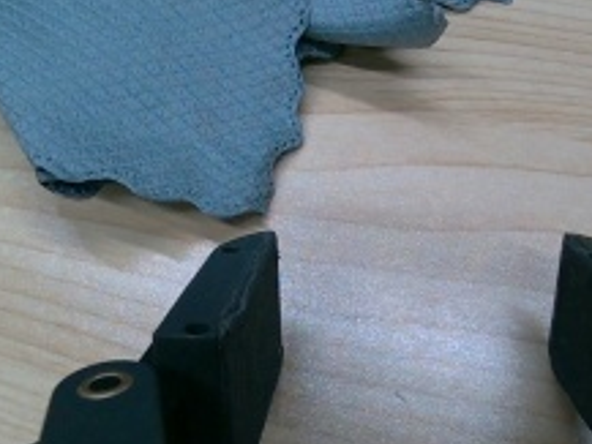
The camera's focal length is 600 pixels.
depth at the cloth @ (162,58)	5.3 in
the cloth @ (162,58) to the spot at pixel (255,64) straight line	0.8 in
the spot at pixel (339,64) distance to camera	5.8 in
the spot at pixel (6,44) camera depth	5.3 in
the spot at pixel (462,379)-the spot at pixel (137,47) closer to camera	the spot at pixel (462,379)
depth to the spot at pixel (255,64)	5.3 in
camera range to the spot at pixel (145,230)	4.9 in
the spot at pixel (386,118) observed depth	5.4 in
